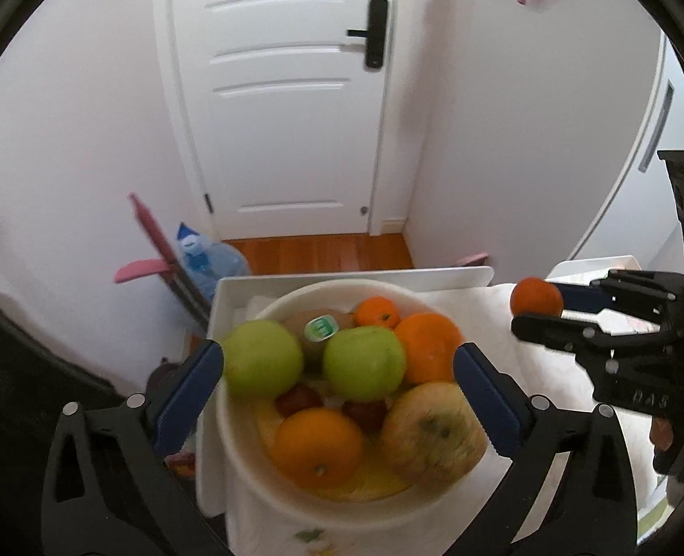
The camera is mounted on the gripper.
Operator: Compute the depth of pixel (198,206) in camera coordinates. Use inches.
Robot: It's roughly 42.6 inches from the lens.
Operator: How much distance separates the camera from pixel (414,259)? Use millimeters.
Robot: That's 1245 millimeters.
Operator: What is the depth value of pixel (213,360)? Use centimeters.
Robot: Somewhere near 9.9 centimeters.
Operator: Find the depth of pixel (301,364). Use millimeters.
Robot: 169 millimeters, roughly.
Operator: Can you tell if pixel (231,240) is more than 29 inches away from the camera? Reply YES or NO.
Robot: YES
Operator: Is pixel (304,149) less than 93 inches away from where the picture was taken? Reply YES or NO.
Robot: YES
